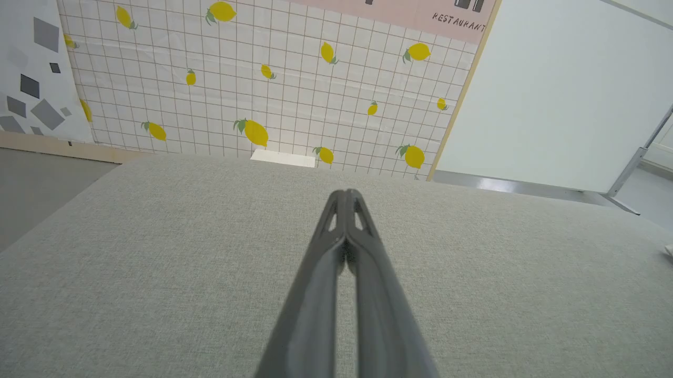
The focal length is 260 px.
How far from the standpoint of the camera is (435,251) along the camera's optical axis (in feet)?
0.963

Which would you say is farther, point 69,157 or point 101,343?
point 69,157

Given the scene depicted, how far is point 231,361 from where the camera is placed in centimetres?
17.5

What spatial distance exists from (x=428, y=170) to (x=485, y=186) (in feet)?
1.524

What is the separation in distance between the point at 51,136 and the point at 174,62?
0.592m

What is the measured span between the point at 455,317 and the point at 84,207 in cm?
41.8

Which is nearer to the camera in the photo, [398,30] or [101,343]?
[101,343]

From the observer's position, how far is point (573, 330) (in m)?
0.231

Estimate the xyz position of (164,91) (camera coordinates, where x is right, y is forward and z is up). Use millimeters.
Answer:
(-554, 816, 285)

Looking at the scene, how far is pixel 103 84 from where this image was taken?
0.795 meters

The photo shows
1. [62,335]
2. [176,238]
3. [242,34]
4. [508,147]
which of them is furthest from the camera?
[508,147]

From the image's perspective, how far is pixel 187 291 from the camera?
0.697 feet

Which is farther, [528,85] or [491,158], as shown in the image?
[491,158]

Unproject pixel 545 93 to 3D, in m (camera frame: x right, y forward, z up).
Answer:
(0.879, 1.040, 0.359)

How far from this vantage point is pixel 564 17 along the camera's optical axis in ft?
2.954

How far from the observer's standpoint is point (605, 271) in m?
0.313

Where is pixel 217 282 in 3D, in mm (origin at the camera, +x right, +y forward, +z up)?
(-104, 223, -91)

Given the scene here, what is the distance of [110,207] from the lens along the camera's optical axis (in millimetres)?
293

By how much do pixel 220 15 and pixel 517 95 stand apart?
1137 mm

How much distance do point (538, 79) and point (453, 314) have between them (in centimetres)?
118.7

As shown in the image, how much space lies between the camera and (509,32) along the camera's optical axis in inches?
36.31

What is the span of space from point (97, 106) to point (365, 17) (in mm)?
925

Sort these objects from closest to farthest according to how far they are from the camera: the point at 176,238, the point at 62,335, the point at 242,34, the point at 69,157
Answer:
1. the point at 62,335
2. the point at 176,238
3. the point at 242,34
4. the point at 69,157
